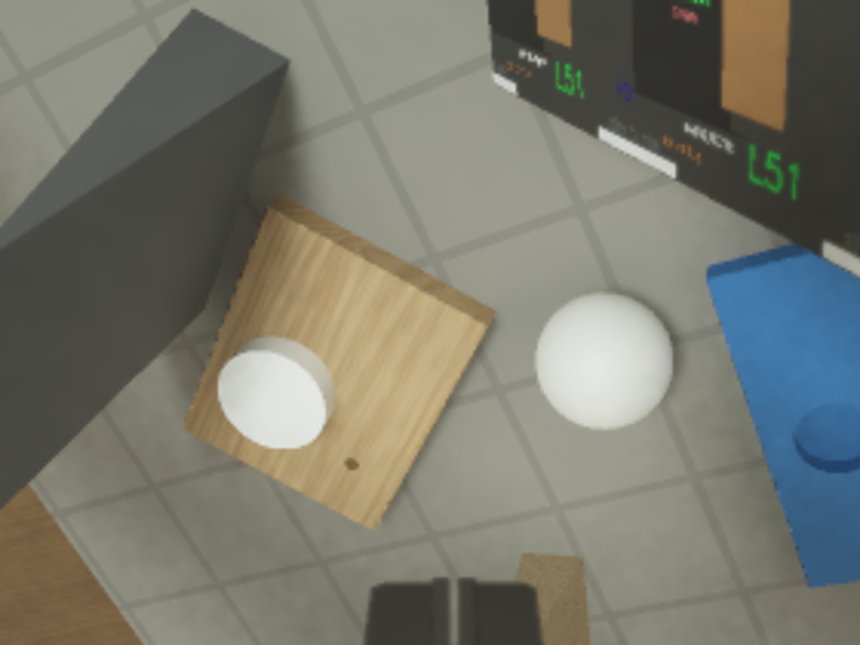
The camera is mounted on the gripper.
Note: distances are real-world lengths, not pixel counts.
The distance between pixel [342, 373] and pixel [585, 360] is 0.091 m.
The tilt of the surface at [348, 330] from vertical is 90°.
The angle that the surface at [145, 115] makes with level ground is 90°.
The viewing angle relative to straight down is 32°.
